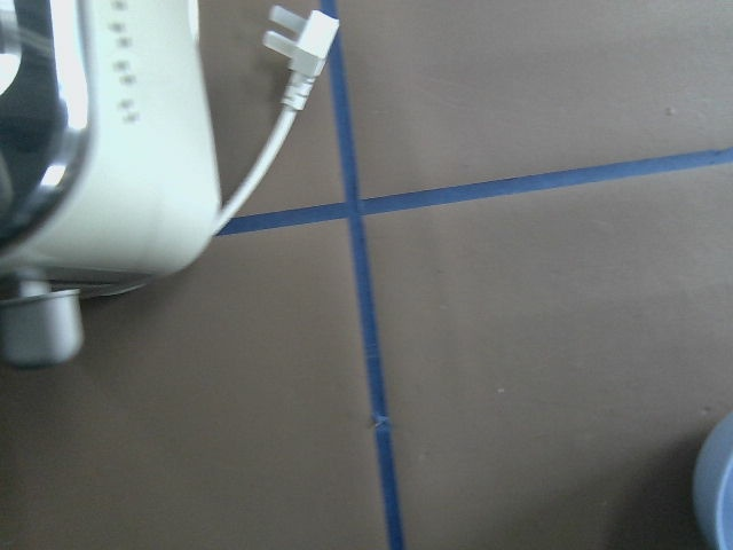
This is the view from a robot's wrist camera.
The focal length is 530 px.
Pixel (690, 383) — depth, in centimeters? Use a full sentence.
From the look of it, pixel (690, 383) is 30.1 cm from the camera.

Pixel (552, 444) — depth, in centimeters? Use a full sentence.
From the look of it, pixel (552, 444) is 28.7 cm from the camera.

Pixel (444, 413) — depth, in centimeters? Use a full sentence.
From the look of it, pixel (444, 413) is 27.8 cm from the camera.

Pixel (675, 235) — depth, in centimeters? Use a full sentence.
From the look of it, pixel (675, 235) is 29.9 cm from the camera.

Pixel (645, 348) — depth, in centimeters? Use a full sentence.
From the look of it, pixel (645, 348) is 29.6 cm from the camera.

